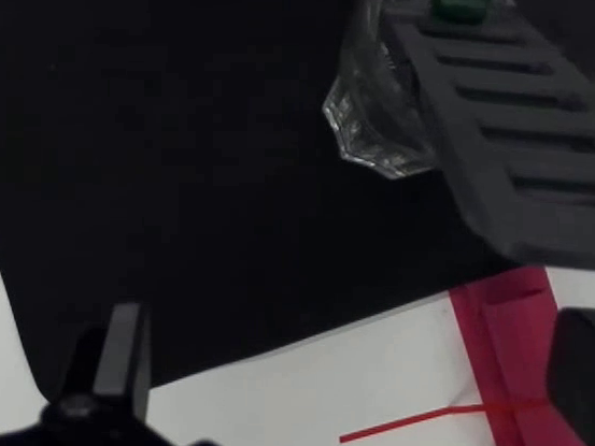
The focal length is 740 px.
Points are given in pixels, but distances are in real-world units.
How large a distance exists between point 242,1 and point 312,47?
0.038 metres

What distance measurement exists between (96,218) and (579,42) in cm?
19.6

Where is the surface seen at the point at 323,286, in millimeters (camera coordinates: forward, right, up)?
(326, 10, -28)

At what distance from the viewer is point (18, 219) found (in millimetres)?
310

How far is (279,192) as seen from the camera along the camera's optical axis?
32.7 centimetres

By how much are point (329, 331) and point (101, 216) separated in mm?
112

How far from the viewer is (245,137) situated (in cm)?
32.8

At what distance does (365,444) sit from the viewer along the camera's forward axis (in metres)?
0.327

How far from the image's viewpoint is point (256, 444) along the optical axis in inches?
12.59

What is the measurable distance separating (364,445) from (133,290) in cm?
12.2

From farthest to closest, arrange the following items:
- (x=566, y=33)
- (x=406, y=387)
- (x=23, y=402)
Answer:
(x=406, y=387) → (x=23, y=402) → (x=566, y=33)

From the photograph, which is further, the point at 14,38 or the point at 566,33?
the point at 14,38

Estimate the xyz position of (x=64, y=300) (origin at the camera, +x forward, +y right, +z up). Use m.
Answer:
(0.310, -0.102, -0.034)

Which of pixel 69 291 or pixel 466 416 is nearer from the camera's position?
pixel 69 291

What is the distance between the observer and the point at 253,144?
0.328m

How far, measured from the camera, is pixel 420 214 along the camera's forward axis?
0.335 metres

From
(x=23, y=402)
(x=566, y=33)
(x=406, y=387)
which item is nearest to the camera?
(x=566, y=33)

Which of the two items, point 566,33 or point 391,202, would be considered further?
point 391,202

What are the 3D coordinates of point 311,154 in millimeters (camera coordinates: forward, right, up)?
(331, 5, 30)

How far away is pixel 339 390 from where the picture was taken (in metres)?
0.327

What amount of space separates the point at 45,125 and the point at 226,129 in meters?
0.080

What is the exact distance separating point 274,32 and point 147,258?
116 mm

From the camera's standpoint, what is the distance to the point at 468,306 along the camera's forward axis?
33.5cm
